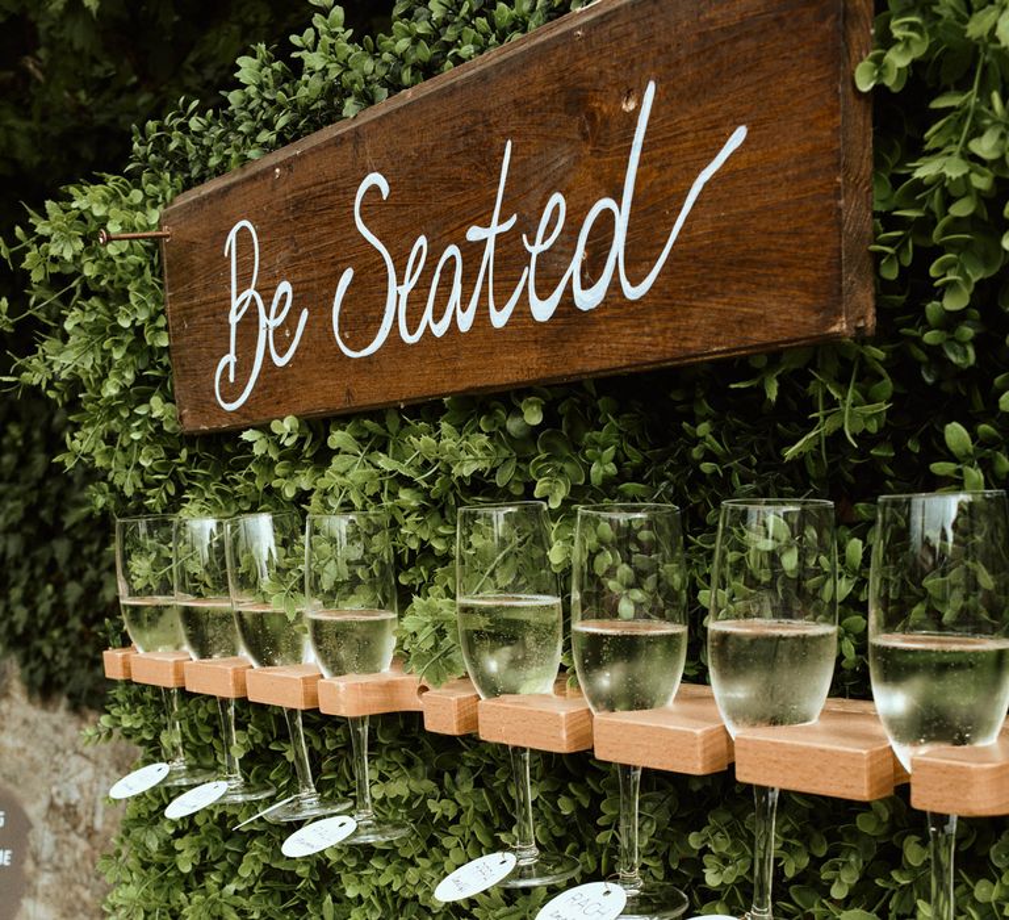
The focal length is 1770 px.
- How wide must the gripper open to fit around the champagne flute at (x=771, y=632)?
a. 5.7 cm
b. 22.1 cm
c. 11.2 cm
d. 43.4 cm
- a
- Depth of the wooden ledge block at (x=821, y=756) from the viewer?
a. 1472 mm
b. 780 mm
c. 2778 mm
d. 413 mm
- b
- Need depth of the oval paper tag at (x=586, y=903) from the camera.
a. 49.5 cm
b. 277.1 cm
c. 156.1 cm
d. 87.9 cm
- d
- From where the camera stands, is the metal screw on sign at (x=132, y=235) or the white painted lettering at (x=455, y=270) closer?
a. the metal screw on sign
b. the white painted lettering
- b
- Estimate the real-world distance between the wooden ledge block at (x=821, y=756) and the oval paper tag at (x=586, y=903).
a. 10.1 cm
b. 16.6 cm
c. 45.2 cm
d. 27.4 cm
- b
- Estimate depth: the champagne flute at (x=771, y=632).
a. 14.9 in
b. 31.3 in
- b
